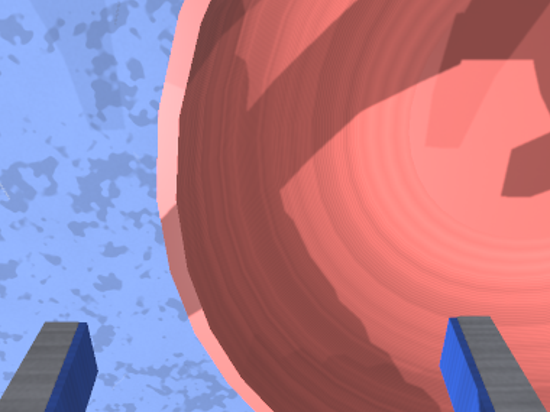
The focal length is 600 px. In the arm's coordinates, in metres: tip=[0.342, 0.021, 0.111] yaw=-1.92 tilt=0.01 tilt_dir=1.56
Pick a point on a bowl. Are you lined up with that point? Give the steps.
Bowl: at (468, 204)
Where the gripper would land: (270, 274)
Error right in the image ≈ 0.048 m
Error up in the image ≈ 0.004 m
Image right, in the arm's axes = (cos(yaw), sin(yaw)) = (cos(-1.92), sin(-1.92)) = (-0.342, -0.940)
Image up, in the arm's axes = (-sin(yaw), cos(yaw)) = (0.940, -0.342)
Move = error right × image right + error up × image up = 0.048 × (-0.342, -0.940) + 0.004 × (0.940, -0.342) = (-0.013, -0.046) m
Target = tip + move = (0.342, 0.021) + (-0.013, -0.046) = (0.329, -0.025) m
Length of the move = √((-0.013)² + (-0.046)²) = 0.048 m
Lined up (within 0.02 m)? 0.048 ≥ 0.02, so no
